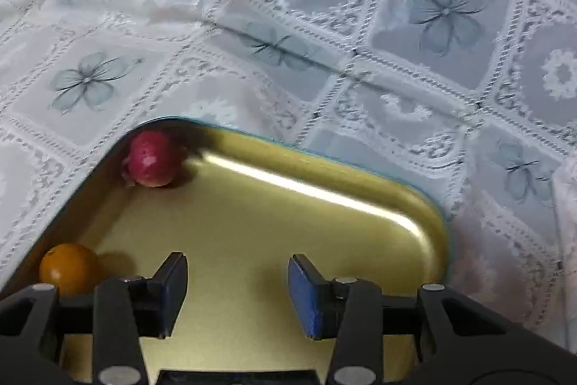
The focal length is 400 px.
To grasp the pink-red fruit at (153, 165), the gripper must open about 3.4 cm.
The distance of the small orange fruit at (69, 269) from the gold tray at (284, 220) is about 12.7 cm.
